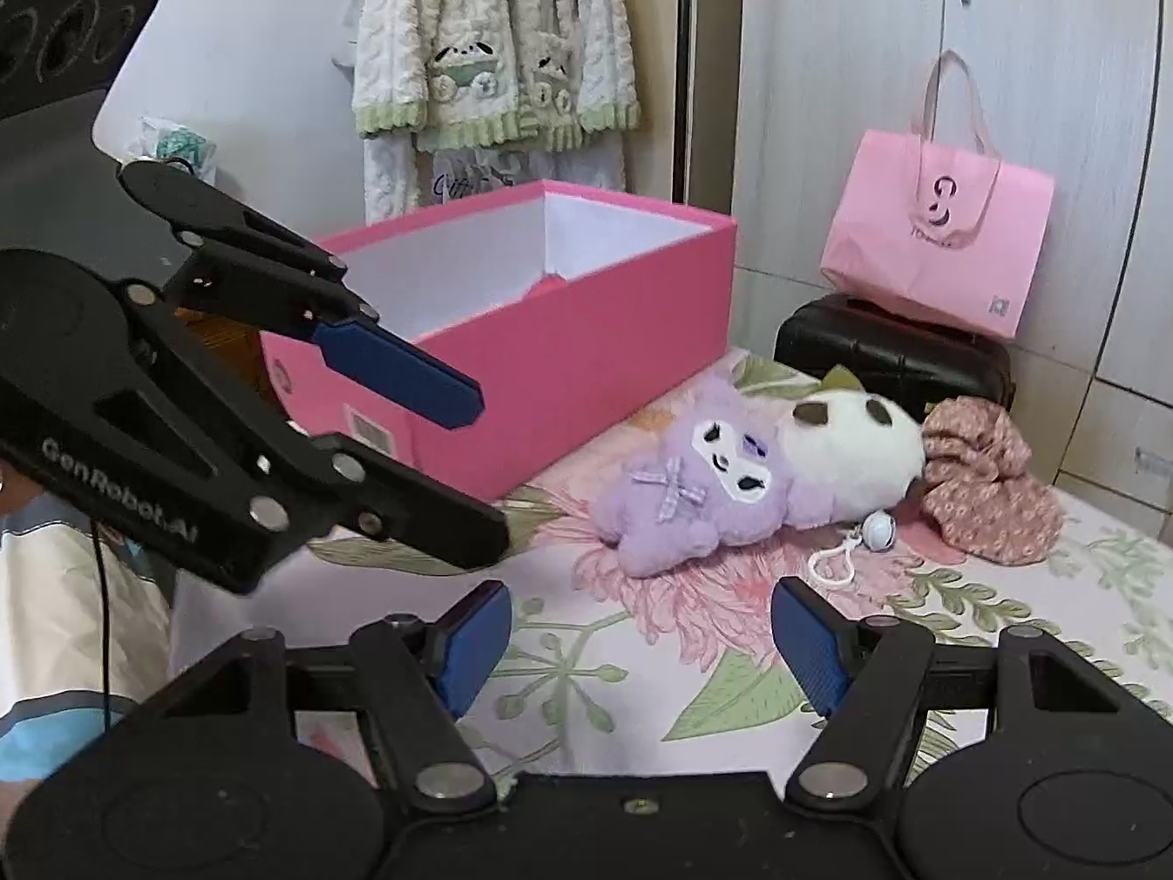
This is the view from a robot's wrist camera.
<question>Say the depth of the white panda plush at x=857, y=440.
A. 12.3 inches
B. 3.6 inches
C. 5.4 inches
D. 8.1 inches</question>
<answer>A.</answer>
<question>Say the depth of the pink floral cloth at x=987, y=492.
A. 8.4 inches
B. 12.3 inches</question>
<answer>B.</answer>
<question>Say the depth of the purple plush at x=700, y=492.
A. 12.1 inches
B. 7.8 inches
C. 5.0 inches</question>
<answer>A.</answer>
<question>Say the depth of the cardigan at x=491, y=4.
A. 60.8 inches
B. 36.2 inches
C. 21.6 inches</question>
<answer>B.</answer>
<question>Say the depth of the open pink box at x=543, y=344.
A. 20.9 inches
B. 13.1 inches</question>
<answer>B.</answer>
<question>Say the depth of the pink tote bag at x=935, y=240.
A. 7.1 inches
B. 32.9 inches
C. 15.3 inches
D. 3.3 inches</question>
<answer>B.</answer>
